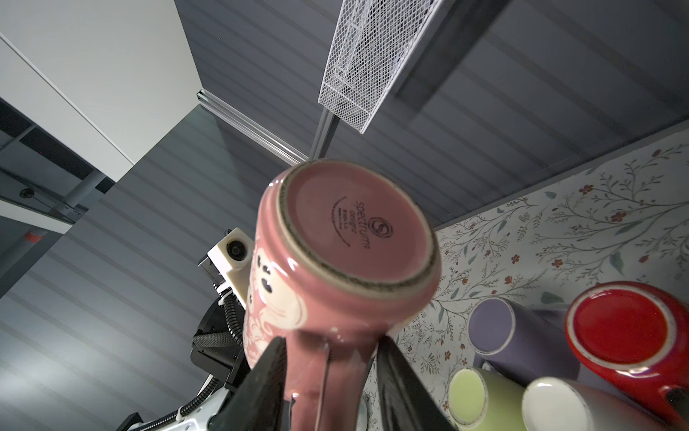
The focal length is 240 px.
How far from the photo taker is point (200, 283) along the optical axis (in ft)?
2.363

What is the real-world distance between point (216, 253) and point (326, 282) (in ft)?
0.592

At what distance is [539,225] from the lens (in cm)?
43.0

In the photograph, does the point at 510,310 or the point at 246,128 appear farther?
the point at 246,128

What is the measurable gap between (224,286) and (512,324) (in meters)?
0.325

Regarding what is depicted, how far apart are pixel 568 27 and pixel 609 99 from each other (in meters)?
0.126

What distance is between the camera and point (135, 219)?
0.724 metres

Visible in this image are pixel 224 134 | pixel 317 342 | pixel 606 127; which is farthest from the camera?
pixel 224 134

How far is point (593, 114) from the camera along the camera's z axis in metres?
0.378

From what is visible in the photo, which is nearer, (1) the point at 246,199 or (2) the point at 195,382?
(2) the point at 195,382

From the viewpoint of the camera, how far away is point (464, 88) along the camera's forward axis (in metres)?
0.441

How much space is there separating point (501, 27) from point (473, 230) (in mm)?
397

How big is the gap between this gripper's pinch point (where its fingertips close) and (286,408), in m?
0.314

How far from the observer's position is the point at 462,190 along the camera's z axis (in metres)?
0.643

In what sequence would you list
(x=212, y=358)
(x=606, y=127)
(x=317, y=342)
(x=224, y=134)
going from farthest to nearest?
(x=224, y=134), (x=606, y=127), (x=212, y=358), (x=317, y=342)

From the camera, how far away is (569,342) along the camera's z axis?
227 millimetres

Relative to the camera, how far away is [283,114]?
2.481 ft

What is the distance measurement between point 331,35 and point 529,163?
46.8 cm

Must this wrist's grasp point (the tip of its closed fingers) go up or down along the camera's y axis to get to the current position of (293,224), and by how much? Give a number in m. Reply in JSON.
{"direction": "up", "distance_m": 0.046}

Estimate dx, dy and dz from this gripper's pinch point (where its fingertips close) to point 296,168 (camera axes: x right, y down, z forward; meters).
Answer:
(-0.013, -0.066, 0.001)

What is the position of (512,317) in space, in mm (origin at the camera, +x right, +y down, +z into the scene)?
(215, 119, 286)

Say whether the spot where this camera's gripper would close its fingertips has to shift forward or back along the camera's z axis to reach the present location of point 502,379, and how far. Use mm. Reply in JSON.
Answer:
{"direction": "forward", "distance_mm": 174}

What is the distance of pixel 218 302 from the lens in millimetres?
262

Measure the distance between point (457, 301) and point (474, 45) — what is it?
0.451m

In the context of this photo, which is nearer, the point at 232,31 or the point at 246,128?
the point at 232,31

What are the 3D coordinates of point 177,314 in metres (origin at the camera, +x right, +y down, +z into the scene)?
(-0.437, 0.277, 0.686)

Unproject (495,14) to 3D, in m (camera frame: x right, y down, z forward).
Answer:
(0.233, -0.260, 0.343)
